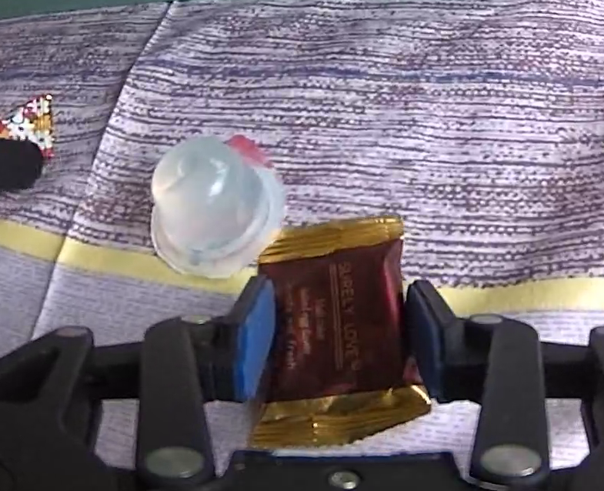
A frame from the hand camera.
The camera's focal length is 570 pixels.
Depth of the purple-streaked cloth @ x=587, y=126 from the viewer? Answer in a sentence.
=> Its depth is about 18.6 cm.
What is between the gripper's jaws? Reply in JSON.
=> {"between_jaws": "small dark red packet with gold ends"}
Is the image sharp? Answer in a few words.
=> No, somewhat soft and grainy.
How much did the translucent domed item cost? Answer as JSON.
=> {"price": null, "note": "can't tell from the photo"}
